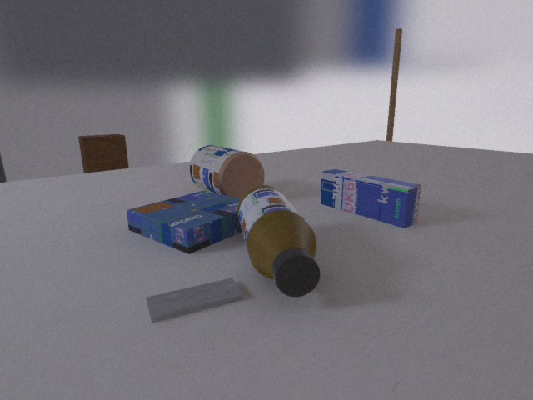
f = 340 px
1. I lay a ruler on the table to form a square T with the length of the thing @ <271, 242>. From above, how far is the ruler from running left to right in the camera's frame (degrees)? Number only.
9
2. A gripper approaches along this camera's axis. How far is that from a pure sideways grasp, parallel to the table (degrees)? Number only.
16
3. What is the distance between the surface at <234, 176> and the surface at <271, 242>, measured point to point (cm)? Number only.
22.9
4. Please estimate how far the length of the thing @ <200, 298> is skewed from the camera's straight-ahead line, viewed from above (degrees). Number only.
65
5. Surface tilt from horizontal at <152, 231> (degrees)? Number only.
90
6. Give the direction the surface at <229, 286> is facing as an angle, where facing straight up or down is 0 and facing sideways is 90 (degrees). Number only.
0
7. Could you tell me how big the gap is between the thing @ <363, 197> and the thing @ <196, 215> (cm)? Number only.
11.1
